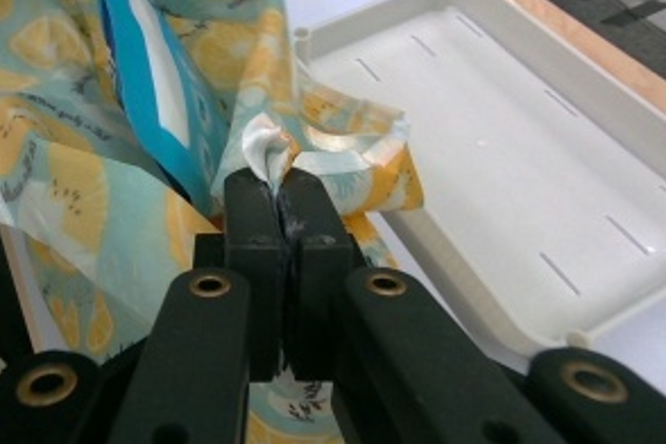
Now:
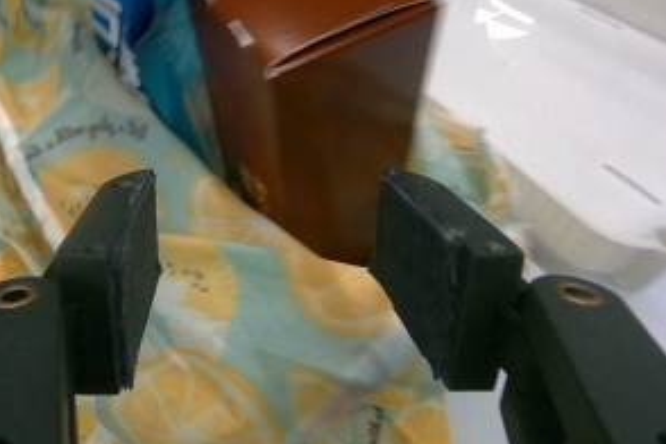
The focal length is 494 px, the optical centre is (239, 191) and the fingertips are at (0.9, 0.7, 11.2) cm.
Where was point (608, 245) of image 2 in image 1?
[527, 340]
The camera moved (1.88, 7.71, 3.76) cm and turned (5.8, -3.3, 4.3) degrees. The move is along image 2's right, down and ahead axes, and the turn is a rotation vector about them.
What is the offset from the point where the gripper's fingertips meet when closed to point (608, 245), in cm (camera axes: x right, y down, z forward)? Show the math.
Same point in image 1: (527, 340)
Lens distortion: small
With the camera's turn undone = (527, 340) rotated by (-5.8, 3.3, -4.3) degrees = (591, 378)
Parallax in y = 378 − 245 = 133 px
Pixels from centre = 378 − 191 = 187 px
Depth = (focal length × move down − pixels from centre × move ahead) / parallax = (494 × 7.71 − 187 × 3.76) / 133 = (3808.74 − 703.12) / 133 = 3105.62 / 133 = 23.4 cm
Right of the camera ≈ 17.7 cm
Down from the camera ≈ 2.6 cm
Offset = (right, down, depth) − fingertips = (17.7, 2.6, 23.4) − (0.9, 0.7, 11.2) = (16.8, 1.9, 12.2) cm
Between the fingers? no
